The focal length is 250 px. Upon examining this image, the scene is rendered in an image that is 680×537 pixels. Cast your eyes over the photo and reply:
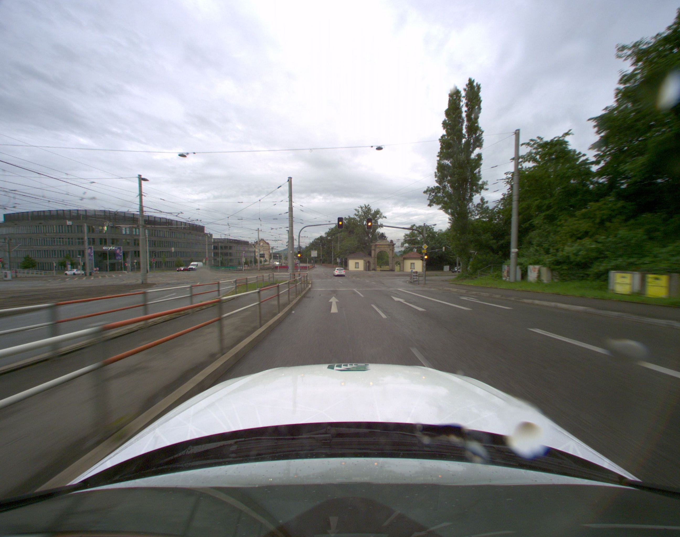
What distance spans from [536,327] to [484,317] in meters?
1.49

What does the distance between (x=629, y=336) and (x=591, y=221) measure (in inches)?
642

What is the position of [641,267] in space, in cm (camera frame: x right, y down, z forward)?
(1312, 0, 1125)

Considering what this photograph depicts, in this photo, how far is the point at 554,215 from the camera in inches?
887

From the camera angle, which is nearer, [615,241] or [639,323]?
[639,323]

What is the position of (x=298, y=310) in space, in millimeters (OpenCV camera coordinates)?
(-1773, 1644, 9831)

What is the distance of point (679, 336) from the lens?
5480mm

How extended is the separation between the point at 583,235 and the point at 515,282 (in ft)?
16.2

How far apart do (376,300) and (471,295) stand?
606 centimetres

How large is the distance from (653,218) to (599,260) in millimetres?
6340

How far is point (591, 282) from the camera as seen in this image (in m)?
13.1

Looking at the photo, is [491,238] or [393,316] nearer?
[393,316]

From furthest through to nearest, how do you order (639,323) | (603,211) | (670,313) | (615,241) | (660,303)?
(603,211) → (615,241) → (660,303) → (670,313) → (639,323)

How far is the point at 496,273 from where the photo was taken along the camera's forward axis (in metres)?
23.3

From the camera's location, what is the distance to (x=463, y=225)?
2741 cm

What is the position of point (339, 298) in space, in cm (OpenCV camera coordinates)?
(-30, 166, 1367)

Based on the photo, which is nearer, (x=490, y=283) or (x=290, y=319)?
(x=290, y=319)

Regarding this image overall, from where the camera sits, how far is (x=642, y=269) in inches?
436

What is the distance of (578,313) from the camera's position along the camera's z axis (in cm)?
831

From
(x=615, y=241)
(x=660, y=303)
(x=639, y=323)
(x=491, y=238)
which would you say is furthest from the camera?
(x=491, y=238)

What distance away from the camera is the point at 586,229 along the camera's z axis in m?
16.5

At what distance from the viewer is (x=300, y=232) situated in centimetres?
2366

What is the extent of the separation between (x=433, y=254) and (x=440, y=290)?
181 ft
